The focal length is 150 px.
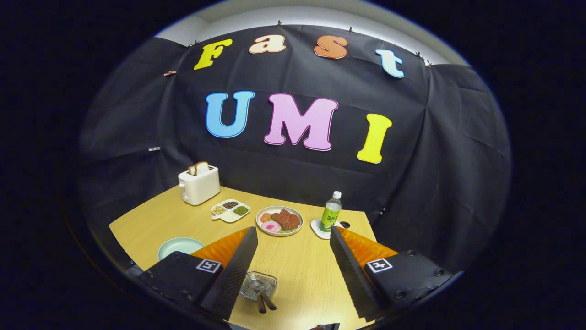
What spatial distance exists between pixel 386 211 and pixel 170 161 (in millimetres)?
1677

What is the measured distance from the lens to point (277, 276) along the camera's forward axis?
12.90 inches

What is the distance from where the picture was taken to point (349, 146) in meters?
0.76

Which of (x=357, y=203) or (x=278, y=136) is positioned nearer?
(x=278, y=136)

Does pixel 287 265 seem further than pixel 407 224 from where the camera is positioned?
No

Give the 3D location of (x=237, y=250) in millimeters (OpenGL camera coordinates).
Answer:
(-45, -70, -93)

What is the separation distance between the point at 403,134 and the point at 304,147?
604mm

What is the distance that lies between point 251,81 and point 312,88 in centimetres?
35.1

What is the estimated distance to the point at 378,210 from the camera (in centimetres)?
88.4

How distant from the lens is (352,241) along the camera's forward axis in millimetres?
108

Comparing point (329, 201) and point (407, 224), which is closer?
point (329, 201)

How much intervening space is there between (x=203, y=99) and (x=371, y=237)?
1267 millimetres

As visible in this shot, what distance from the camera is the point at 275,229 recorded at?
0.55 meters

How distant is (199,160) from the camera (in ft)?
2.85

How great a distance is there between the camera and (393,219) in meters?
0.81

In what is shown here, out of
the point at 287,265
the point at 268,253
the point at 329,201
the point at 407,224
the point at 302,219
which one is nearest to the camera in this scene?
the point at 287,265

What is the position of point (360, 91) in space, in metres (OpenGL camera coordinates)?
(0.340, 0.493, -0.652)

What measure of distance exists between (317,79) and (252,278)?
1.00 m

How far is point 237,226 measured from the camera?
0.55 m

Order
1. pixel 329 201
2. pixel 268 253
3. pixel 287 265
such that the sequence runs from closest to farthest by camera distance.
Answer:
pixel 287 265 → pixel 268 253 → pixel 329 201

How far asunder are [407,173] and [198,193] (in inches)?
47.47

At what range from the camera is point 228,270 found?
2.56 inches

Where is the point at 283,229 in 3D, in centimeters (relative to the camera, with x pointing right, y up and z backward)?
(-5.6, -26.7, -55.7)
